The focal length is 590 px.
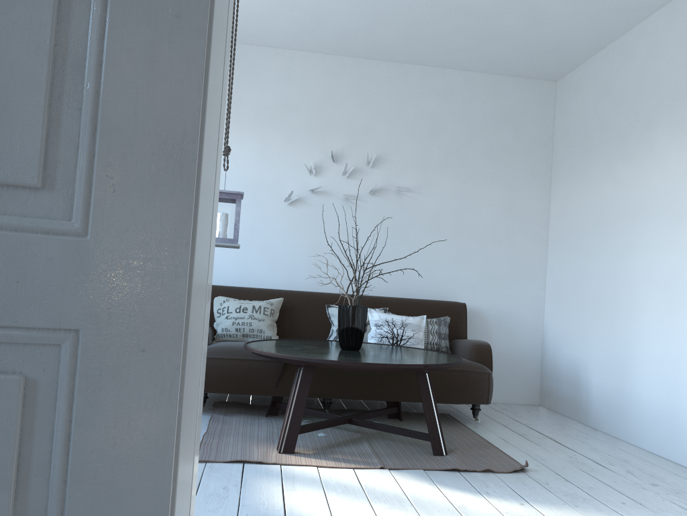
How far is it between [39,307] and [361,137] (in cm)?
442

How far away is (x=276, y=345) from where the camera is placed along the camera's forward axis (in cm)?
361

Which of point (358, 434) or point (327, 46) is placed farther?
point (327, 46)

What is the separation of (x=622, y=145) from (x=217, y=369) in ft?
10.4

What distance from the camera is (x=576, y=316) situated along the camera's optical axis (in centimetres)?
460

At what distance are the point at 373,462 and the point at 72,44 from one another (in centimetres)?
261

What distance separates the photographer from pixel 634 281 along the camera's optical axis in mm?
3912

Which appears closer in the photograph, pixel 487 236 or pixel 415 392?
pixel 415 392

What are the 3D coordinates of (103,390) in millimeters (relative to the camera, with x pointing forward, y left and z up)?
(735, 297, -149)

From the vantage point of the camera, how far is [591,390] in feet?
14.2

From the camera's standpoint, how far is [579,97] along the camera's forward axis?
480 cm

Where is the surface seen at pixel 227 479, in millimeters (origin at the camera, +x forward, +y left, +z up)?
(2585, 503, -913)

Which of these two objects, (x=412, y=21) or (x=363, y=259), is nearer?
(x=412, y=21)

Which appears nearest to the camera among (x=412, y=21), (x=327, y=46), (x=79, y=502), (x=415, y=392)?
(x=79, y=502)

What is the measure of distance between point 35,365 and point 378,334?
369 cm

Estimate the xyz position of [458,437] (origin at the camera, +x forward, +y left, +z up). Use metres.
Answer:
(3.66, -0.71, -1.03)

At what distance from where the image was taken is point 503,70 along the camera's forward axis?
199 inches

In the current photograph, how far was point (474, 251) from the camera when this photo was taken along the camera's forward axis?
5.06 m

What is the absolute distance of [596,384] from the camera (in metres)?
4.26

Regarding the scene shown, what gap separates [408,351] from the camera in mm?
3801

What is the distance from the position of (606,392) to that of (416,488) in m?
2.12

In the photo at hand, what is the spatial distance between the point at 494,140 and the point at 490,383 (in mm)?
2175

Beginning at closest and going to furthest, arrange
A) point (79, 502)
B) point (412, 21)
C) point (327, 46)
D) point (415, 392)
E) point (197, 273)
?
point (79, 502)
point (197, 273)
point (415, 392)
point (412, 21)
point (327, 46)
